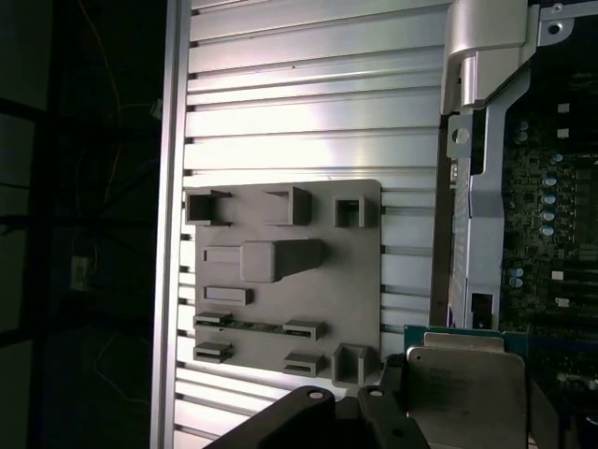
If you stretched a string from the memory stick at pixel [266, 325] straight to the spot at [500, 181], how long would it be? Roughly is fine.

~26 centimeters

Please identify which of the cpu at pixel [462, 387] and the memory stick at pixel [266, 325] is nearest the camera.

The cpu

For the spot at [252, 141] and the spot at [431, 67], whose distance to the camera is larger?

The spot at [252, 141]

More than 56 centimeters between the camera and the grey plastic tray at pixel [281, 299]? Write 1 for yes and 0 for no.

0

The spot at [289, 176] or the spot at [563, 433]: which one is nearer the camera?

The spot at [563, 433]

